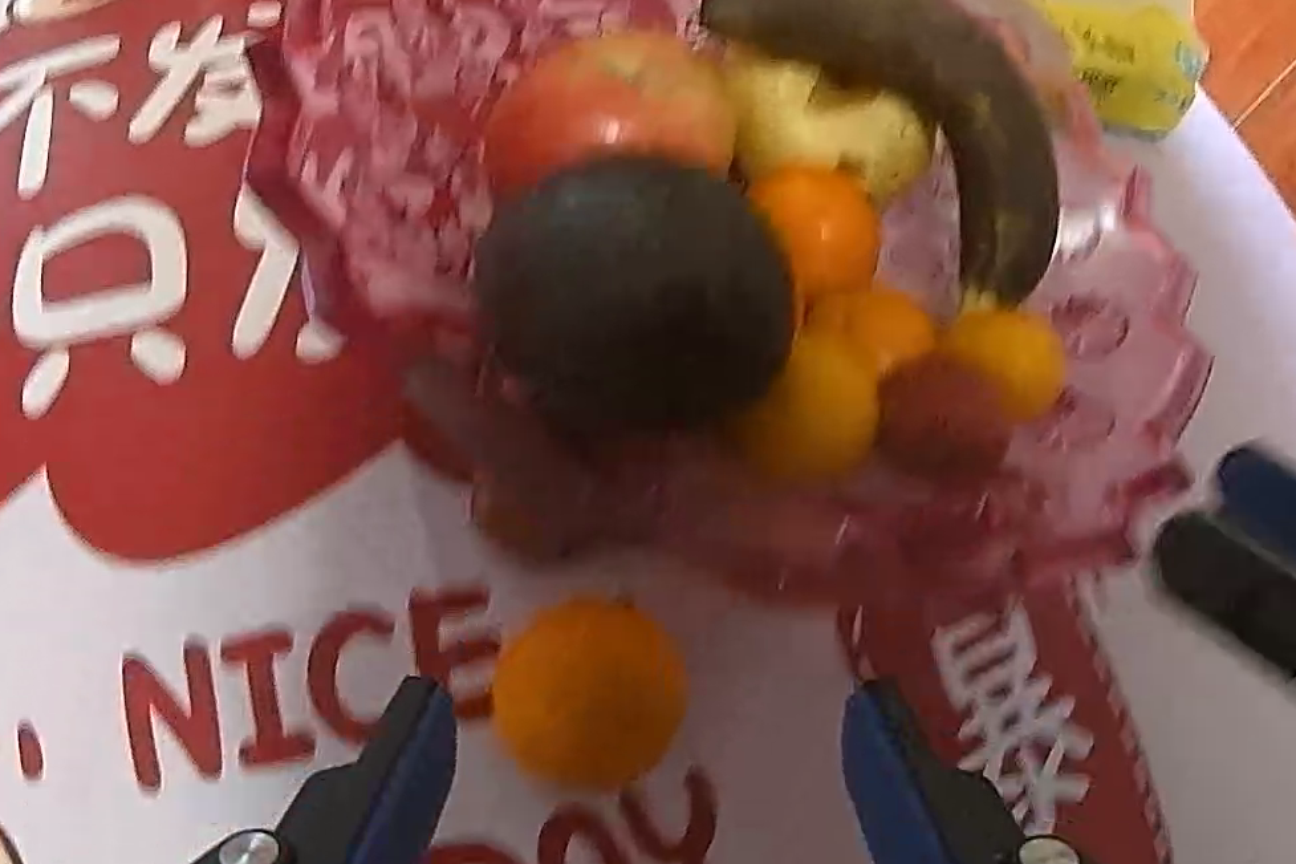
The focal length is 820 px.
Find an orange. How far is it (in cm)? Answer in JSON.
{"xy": [588, 690], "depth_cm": 15.2}
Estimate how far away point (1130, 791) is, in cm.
21.2
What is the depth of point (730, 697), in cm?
19.4
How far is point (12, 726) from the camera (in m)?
0.143
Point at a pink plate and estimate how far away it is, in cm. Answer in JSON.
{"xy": [411, 19], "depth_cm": 19.9}
